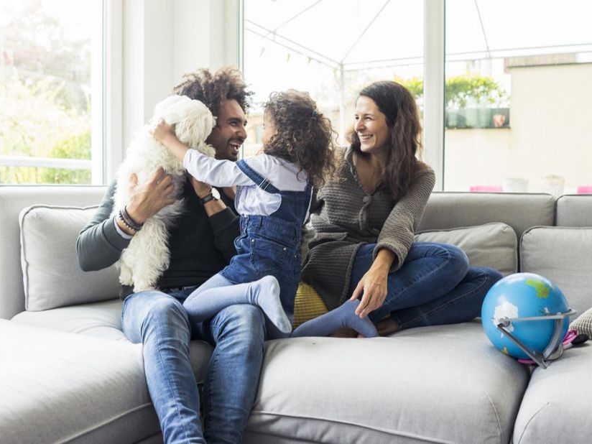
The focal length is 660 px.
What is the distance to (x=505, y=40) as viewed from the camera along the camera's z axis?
2891 mm

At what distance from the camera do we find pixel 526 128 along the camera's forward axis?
2.85 meters

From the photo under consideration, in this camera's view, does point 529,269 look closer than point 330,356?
No

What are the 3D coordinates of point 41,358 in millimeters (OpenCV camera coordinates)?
(-582, 313, 1495)

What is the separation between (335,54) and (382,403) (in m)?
2.15

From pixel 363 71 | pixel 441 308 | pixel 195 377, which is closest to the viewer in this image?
pixel 195 377

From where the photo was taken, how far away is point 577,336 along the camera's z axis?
5.88 ft

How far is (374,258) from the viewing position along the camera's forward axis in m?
2.03

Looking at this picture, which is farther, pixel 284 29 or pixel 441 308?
pixel 284 29

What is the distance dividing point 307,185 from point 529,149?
4.40 ft

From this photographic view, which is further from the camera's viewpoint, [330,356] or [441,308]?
[441,308]

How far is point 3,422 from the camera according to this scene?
1.21 metres

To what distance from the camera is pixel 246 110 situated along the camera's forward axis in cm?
222

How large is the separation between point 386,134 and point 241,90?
0.51 meters

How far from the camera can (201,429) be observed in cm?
142

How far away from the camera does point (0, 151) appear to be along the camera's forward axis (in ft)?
8.68

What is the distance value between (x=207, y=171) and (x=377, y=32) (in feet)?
5.26

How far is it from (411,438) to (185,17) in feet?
8.29

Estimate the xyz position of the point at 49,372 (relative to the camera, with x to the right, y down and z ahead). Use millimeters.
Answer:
(-533, 325, 1414)

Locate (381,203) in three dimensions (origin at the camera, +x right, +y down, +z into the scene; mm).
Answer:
(284, -61, 2217)

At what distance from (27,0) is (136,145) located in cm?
122

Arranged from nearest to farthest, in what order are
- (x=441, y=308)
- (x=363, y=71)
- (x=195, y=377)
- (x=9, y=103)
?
1. (x=195, y=377)
2. (x=441, y=308)
3. (x=9, y=103)
4. (x=363, y=71)

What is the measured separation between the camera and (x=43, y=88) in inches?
113
